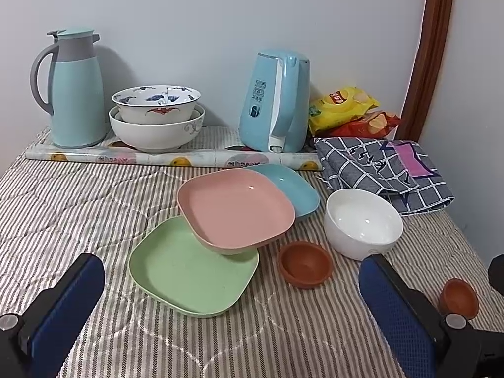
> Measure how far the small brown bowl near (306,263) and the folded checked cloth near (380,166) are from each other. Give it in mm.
291 millimeters.
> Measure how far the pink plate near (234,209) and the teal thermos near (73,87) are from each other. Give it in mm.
396 millimeters.
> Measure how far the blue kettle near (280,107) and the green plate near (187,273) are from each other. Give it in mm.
319 millimeters.
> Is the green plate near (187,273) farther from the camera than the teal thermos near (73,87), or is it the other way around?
The teal thermos.
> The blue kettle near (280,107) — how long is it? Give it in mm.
201 millimeters.
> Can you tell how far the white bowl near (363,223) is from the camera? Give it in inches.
17.6 inches.
